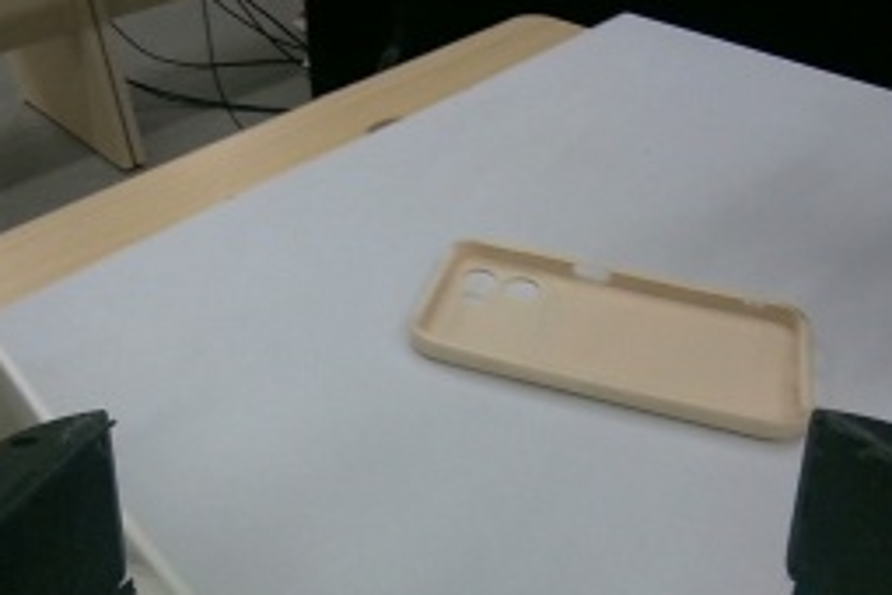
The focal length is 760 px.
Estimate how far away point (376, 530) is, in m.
0.276
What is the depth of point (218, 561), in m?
0.267
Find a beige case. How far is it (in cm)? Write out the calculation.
Pixel: (659, 344)
Edges: (426, 298), (809, 378)
Span in the image = sqrt((809 - 426)**2 + (378 - 298)**2) = 391 px
True span ~ 17.1 cm
Depth = focal length * true span / span in the image = 760 * 17.1 / 391 = 33.2 cm
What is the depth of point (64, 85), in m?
1.741
